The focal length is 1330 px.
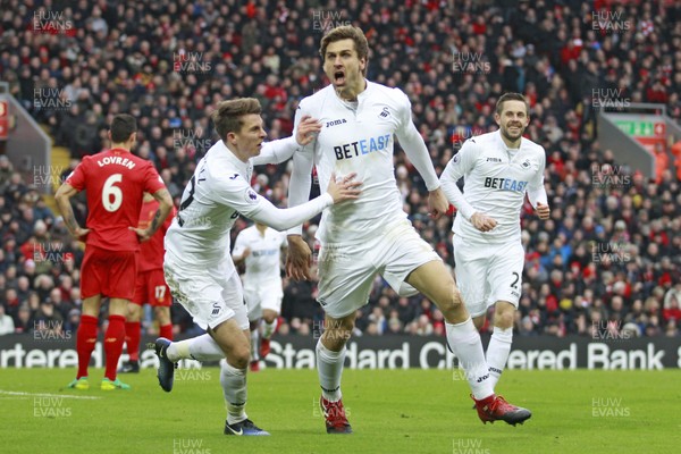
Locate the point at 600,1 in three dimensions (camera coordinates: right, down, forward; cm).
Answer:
(694, -600, 3541)

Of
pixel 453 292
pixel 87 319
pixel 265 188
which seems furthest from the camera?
pixel 265 188

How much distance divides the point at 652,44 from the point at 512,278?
23212mm

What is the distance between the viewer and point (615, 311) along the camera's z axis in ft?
85.0

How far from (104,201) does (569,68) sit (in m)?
21.0

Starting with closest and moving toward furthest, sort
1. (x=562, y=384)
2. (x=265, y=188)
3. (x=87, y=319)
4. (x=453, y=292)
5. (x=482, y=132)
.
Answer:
(x=453, y=292) < (x=87, y=319) < (x=562, y=384) < (x=265, y=188) < (x=482, y=132)

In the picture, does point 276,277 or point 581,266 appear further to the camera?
point 581,266

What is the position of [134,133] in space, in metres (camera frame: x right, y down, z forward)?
(-2.18, -0.99, 14.07)

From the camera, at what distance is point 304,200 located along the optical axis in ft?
32.9

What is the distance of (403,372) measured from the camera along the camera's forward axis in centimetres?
2053

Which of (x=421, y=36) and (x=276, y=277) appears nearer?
(x=276, y=277)

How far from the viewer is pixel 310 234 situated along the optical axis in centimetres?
2452

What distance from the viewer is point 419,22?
32906mm

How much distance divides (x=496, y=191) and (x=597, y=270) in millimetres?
13995

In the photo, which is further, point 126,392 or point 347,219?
point 126,392

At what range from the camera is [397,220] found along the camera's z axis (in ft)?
32.4

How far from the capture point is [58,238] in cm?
2322

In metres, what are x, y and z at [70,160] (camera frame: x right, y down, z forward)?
(-5.27, -1.30, 26.02)

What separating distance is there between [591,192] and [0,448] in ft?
70.1

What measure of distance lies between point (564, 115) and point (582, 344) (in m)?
9.55

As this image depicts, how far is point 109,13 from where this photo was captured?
2953 centimetres

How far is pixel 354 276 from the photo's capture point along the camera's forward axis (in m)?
9.82

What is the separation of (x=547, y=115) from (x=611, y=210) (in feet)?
12.8
